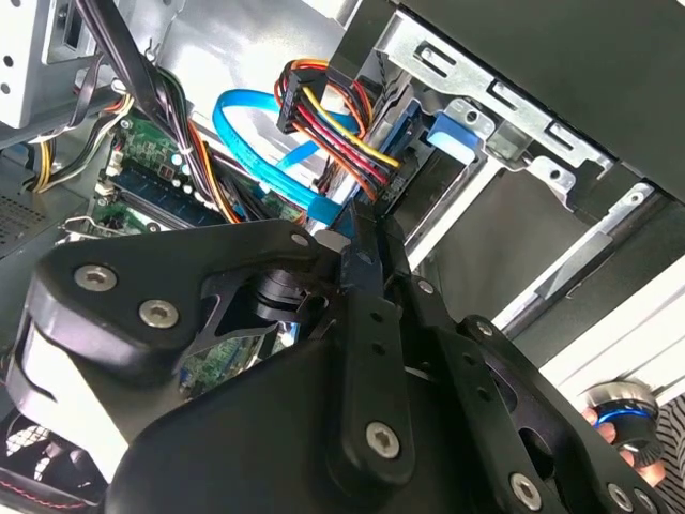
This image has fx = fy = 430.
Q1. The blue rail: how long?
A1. 17mm

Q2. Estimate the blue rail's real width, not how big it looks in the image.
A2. 11mm

